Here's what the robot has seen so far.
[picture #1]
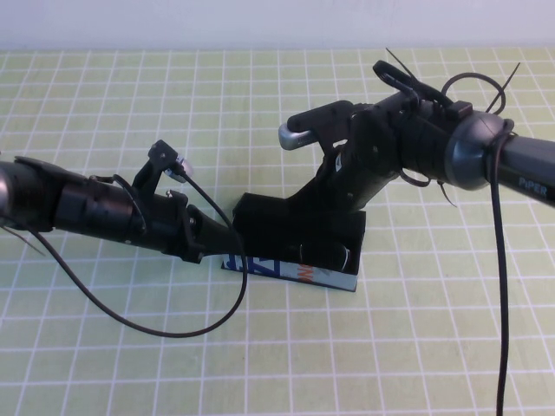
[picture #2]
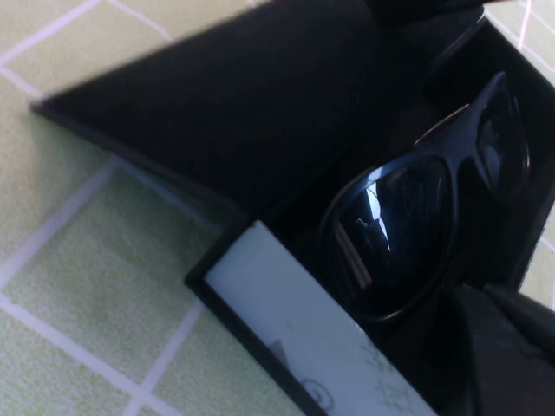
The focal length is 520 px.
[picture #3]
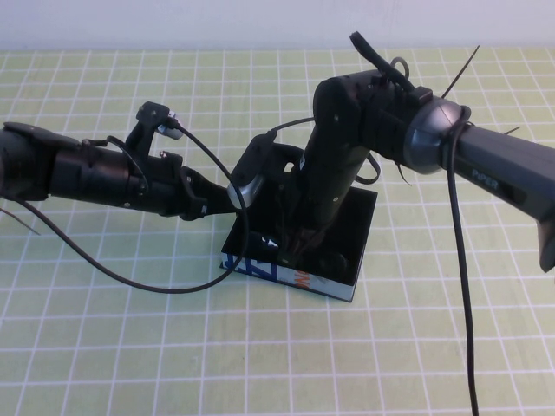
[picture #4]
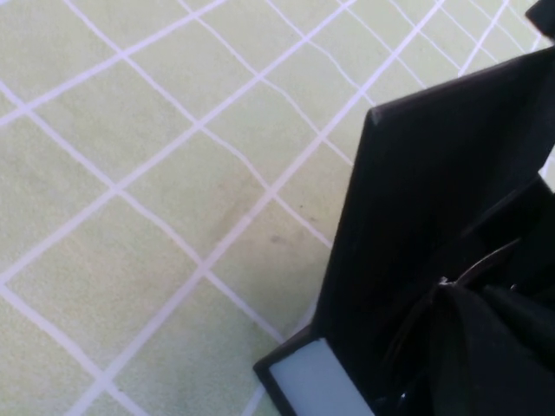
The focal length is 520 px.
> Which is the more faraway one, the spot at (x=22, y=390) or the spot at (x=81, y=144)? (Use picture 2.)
the spot at (x=81, y=144)
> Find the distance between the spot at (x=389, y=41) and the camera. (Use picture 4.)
approximately 12.1 in
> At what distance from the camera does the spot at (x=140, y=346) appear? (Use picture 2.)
approximately 4.7 in
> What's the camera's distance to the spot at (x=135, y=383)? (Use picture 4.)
approximately 5.8 in
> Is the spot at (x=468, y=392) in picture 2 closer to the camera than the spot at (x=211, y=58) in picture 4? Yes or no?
yes
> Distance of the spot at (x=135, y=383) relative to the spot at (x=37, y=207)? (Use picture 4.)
approximately 2.4 in
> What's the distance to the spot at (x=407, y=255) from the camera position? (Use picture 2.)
approximately 5.4 in
